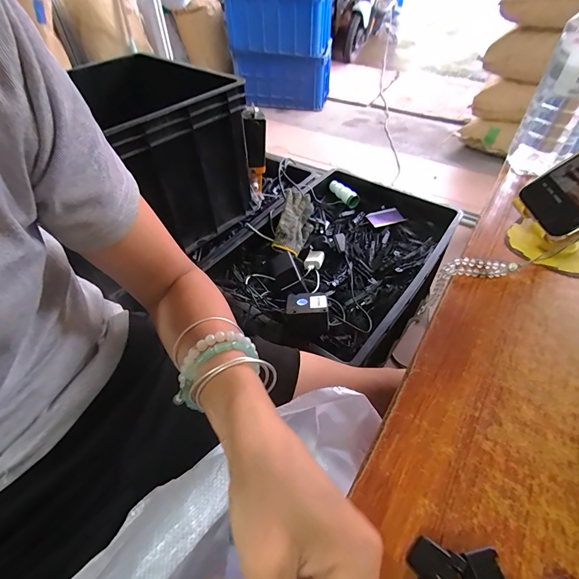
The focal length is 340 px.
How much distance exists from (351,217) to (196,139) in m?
0.478

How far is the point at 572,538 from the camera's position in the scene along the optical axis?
0.205 meters

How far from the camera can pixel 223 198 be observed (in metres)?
0.808

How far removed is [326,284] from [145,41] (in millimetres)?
2075

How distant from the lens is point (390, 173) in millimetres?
1703

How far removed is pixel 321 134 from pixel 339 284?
4.715ft

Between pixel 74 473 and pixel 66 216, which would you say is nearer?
pixel 66 216

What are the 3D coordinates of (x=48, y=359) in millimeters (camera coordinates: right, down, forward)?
(-190, 55, 271)

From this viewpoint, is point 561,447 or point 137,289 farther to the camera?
point 137,289

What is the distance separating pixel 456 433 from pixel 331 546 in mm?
145

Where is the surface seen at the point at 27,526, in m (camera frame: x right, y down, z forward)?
(-0.220, 0.199, 0.289)

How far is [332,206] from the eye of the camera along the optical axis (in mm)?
1014

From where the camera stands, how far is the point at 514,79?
1469mm

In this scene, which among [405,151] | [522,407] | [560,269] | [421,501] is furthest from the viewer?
[405,151]

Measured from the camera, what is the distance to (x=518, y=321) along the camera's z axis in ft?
1.030

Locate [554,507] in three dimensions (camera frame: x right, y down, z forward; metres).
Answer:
(0.166, 0.137, 0.216)

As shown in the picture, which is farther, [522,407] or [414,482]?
[522,407]

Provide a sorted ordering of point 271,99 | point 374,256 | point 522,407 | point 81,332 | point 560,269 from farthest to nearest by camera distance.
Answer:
point 271,99 → point 374,256 → point 560,269 → point 81,332 → point 522,407

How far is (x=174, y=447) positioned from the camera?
14.16 inches

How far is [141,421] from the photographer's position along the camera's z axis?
1.194 ft

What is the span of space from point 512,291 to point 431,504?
0.220 m

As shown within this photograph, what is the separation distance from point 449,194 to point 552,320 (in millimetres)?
1394

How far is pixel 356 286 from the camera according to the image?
79.9 centimetres
